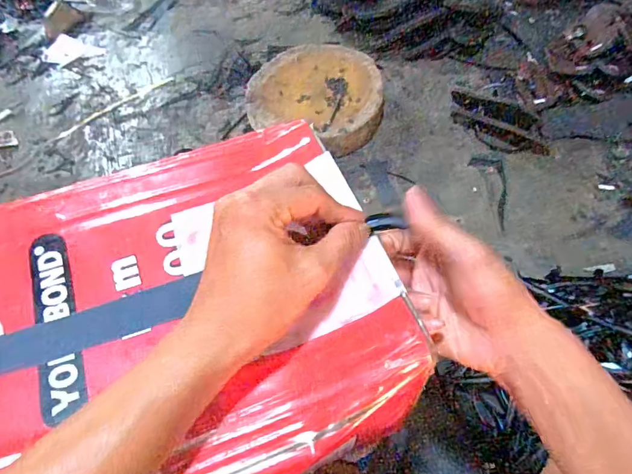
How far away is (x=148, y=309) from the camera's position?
0.318 m

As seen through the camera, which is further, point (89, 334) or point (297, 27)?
point (297, 27)

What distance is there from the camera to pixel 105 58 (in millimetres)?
1368

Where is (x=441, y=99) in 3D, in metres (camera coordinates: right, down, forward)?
(0.328, -0.358, 1.178)

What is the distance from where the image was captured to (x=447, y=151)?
3.530 ft

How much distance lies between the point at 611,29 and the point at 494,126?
400 mm

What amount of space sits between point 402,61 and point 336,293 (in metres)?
1.136

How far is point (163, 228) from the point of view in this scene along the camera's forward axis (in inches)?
13.67

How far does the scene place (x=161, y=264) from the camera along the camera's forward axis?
33.4 cm

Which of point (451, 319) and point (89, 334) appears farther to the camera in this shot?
point (451, 319)

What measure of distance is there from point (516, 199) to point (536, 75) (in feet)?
1.218

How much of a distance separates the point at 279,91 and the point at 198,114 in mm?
234

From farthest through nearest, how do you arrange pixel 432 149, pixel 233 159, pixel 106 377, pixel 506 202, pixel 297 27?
pixel 297 27, pixel 432 149, pixel 506 202, pixel 233 159, pixel 106 377

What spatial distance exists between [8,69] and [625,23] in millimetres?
1709

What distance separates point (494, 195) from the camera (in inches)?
39.74

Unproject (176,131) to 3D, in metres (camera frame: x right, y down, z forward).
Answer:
(-0.363, -0.275, 1.178)

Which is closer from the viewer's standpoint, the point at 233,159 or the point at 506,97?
the point at 233,159

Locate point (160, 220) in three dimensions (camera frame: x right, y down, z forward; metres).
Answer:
(-0.120, -0.013, 0.350)

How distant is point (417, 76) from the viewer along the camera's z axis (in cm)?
124.6

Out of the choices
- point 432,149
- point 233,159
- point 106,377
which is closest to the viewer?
point 106,377

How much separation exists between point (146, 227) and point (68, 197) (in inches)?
2.70

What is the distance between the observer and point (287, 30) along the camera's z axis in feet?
4.812

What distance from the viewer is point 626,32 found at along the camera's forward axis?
112.4cm
